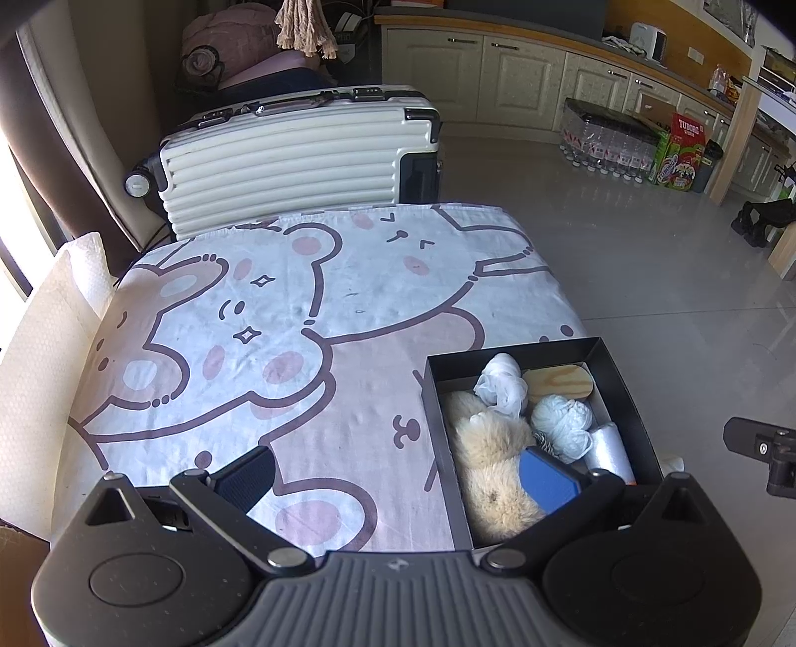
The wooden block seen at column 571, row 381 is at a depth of 37.8cm.
